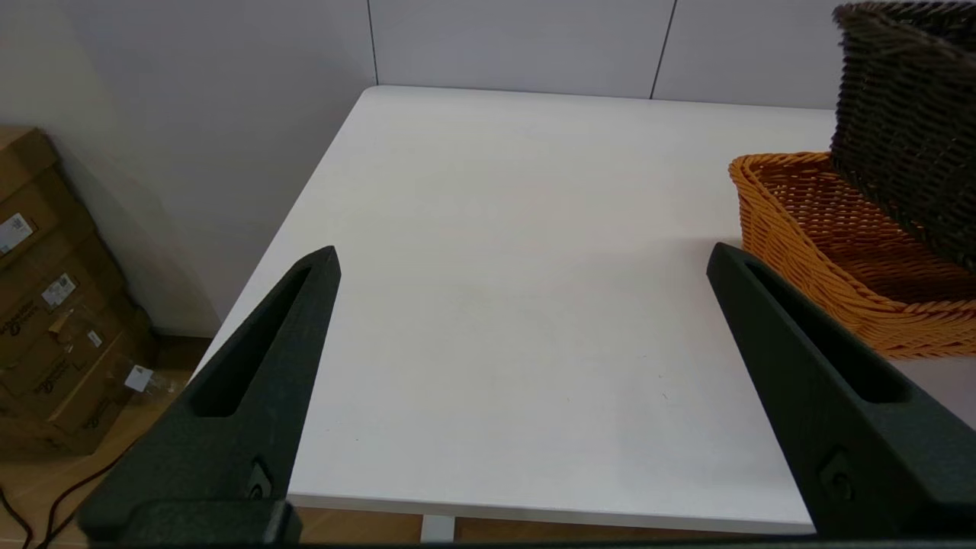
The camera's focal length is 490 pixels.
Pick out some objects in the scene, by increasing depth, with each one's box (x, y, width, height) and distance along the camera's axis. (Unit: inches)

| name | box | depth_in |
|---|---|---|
| orange wicker basket | [729, 152, 247, 206] | 16.8 |
| cardboard box | [0, 208, 95, 103] | 32.8 |
| cardboard box | [0, 168, 80, 101] | 32.9 |
| cardboard box | [0, 294, 136, 125] | 34.8 |
| cardboard box | [0, 235, 124, 134] | 37.7 |
| cardboard box | [0, 324, 151, 133] | 38.4 |

